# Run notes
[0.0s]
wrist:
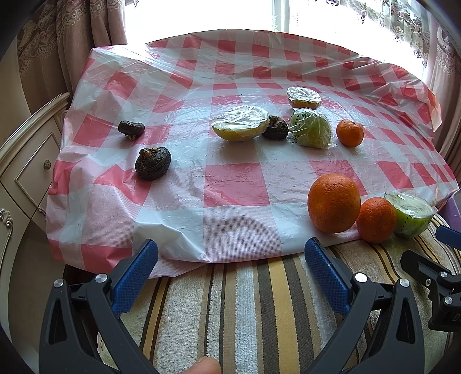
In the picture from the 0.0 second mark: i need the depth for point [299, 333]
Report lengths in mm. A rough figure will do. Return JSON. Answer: {"estimate_mm": 70}
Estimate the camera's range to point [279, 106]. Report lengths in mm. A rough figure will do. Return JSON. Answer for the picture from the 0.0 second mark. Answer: {"estimate_mm": 286}
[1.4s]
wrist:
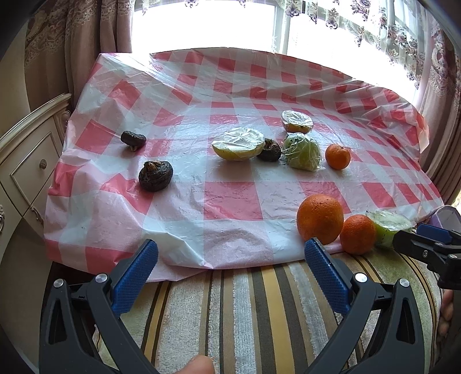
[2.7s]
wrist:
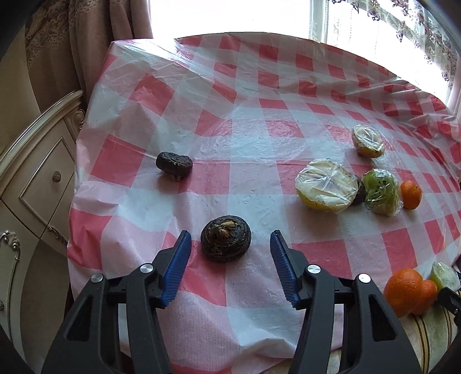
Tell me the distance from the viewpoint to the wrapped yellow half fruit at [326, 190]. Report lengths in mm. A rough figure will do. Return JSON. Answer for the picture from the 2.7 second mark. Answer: {"estimate_mm": 147}
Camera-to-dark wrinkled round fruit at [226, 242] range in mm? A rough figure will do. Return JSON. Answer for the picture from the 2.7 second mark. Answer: {"estimate_mm": 129}
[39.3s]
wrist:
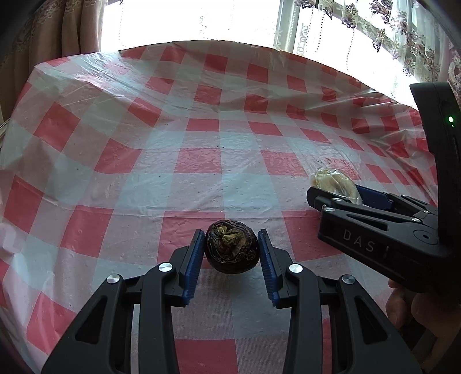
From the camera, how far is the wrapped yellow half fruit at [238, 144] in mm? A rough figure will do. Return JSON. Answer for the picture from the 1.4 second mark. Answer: {"estimate_mm": 208}
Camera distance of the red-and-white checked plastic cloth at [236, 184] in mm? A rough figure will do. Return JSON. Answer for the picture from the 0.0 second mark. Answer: {"estimate_mm": 164}
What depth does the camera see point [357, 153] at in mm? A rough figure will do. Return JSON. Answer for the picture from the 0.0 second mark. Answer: {"estimate_mm": 194}
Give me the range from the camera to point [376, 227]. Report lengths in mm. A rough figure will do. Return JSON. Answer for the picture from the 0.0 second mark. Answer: {"estimate_mm": 99}
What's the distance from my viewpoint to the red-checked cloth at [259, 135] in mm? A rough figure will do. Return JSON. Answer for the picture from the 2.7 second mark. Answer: {"estimate_mm": 255}
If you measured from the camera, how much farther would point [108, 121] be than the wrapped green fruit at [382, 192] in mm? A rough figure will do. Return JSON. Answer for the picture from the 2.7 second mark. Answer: {"estimate_mm": 23}
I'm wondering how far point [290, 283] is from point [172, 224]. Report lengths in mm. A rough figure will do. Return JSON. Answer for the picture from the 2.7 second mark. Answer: {"estimate_mm": 118}
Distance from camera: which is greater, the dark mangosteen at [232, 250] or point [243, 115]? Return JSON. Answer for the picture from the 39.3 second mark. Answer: {"estimate": "point [243, 115]"}
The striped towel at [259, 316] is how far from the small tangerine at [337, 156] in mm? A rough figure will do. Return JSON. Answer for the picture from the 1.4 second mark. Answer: {"estimate_mm": 227}
